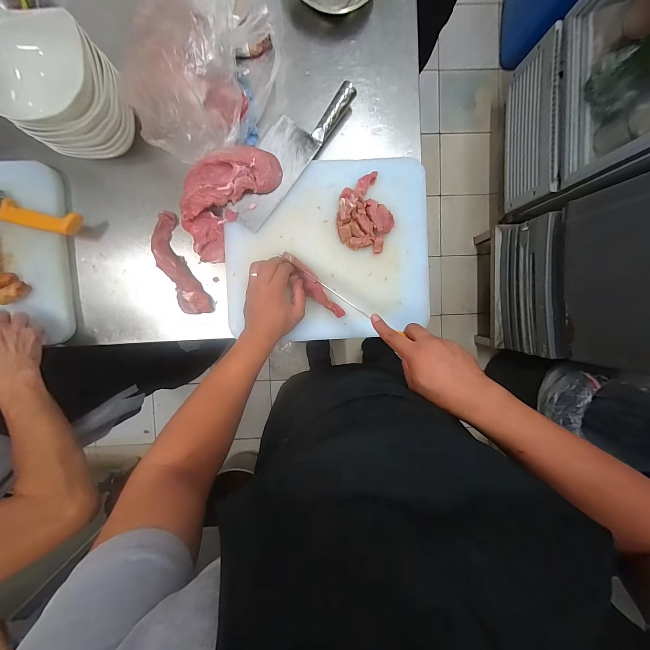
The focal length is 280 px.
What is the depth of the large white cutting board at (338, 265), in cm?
52.5
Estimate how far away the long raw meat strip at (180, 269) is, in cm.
53.8
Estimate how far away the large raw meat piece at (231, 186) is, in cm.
51.4
